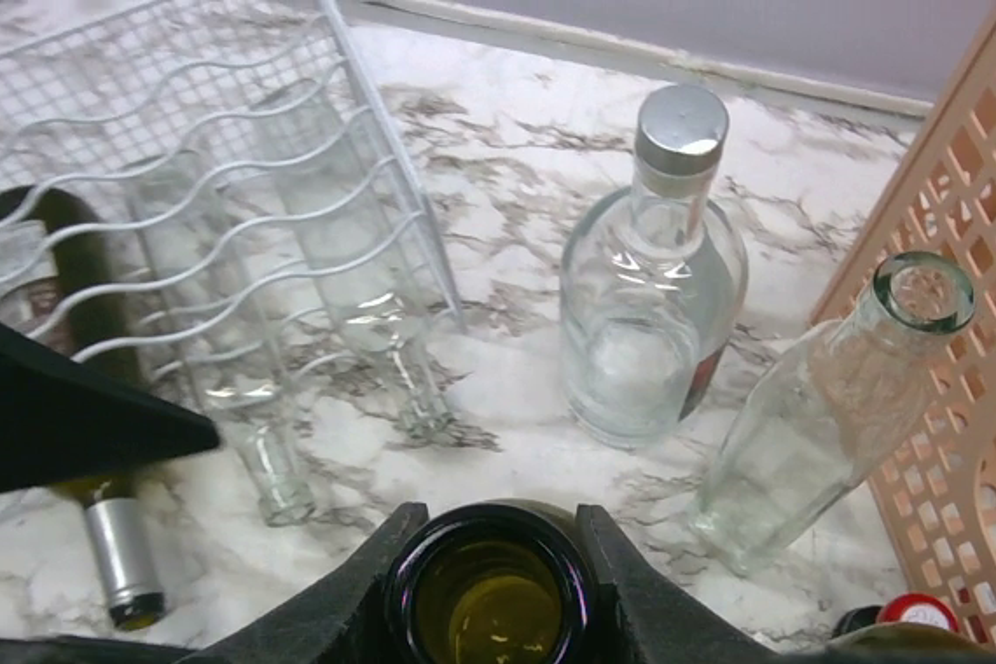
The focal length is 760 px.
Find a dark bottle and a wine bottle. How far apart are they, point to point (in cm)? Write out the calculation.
Dark bottle: pixel (486, 598), depth ≈ 11.7 cm
Wine bottle: pixel (70, 269), depth ≈ 45.0 cm
Gap across the image ≈ 29.6 cm
Depth gap = 45.0 − 11.7 = 33.3 cm
Total distance = √(gap across the image² + depth gap²) = √(29.6² + 33.3²) = 44.6 cm
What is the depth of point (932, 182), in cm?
34.5
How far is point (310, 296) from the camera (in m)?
0.526
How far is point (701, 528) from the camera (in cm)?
45.4
